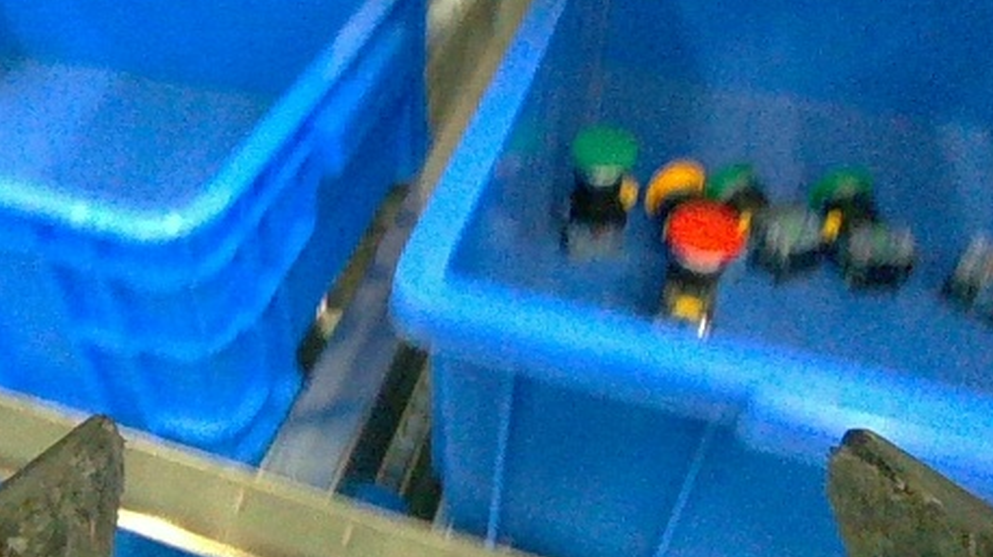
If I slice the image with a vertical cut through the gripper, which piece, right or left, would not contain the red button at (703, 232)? left
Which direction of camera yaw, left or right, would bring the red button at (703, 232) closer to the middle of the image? right
